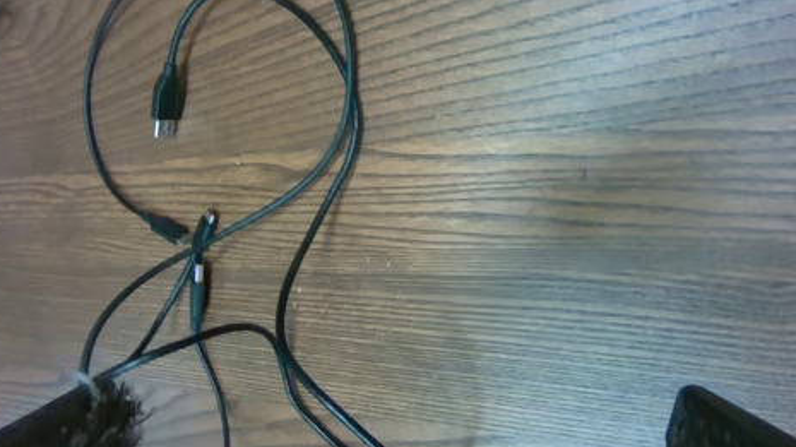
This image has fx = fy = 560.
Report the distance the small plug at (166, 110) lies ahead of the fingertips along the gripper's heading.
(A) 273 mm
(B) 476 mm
A

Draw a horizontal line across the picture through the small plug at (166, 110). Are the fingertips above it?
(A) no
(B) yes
A

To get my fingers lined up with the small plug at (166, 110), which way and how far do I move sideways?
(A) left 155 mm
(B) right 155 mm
A

